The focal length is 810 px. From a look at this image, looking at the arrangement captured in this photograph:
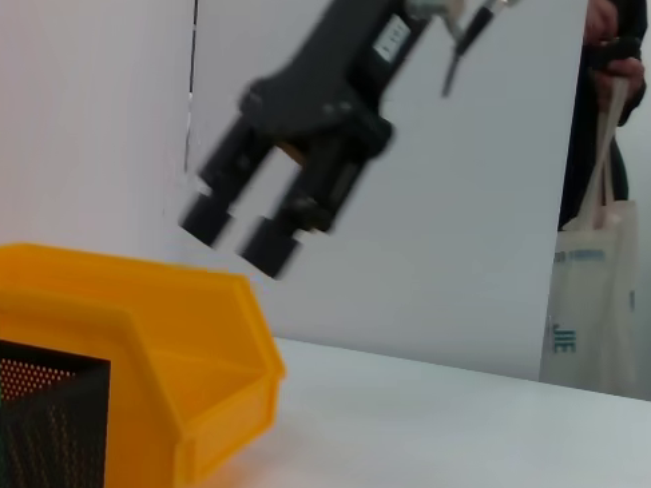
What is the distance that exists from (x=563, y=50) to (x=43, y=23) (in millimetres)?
463

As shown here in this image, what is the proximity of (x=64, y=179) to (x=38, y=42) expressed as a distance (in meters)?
0.117

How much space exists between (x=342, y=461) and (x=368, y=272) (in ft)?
1.054

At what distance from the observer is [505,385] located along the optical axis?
2.473 feet

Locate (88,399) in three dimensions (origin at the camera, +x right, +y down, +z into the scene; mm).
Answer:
(-100, 65, 344)

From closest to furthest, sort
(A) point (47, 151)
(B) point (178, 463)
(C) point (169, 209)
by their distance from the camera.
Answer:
(B) point (178, 463) < (A) point (47, 151) < (C) point (169, 209)

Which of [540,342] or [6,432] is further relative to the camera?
[540,342]

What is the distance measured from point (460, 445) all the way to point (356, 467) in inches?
3.73

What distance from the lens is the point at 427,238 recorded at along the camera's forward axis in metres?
0.821

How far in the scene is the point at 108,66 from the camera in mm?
741

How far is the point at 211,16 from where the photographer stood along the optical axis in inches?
34.09

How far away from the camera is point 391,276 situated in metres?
0.836

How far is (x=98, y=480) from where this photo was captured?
359 millimetres

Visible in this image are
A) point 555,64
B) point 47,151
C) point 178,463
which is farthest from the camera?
point 555,64

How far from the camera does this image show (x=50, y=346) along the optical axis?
43.5 centimetres

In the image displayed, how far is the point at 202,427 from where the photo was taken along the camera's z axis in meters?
0.426

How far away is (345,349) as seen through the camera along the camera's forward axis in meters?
0.850

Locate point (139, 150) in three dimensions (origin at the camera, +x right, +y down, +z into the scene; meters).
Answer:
(-0.183, -0.092, 0.804)

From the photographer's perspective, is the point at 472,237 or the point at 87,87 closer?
the point at 87,87

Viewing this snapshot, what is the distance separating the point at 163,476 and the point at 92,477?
0.067 m

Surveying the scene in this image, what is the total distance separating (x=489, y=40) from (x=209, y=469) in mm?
520

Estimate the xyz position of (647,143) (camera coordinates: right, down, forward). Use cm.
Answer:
(86.1, -26.8, 219.7)
